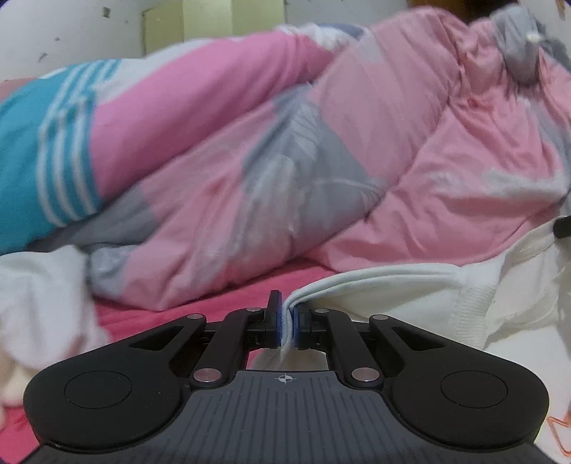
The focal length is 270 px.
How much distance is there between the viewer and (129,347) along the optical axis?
6.6 centimetres

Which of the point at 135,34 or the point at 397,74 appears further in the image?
the point at 135,34

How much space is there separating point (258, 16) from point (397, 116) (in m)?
1.665

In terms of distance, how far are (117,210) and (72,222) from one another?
70 mm

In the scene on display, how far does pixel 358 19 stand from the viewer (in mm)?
1446

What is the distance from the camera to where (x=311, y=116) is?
24.1 centimetres

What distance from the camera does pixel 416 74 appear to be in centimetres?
25.8

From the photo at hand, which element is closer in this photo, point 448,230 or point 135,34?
point 448,230

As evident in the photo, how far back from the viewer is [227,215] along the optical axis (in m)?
0.228

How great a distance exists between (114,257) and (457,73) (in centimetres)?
49.1

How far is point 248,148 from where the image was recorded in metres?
0.245

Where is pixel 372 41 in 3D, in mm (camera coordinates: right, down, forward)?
(107, -240, 260)

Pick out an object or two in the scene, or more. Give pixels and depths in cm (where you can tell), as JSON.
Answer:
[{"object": "pink quilt", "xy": [321, 161], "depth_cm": 23.9}, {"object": "red sheet", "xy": [232, 296], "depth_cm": 20.7}, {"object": "white garment", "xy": [410, 296]}]

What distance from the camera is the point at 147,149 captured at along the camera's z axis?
243mm

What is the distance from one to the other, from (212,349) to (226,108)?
26.8 centimetres

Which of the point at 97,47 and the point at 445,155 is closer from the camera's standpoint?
the point at 445,155

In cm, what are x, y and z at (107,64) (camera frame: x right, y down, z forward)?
(-25.8, -24.0, 25.7)

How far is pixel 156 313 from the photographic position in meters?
0.197
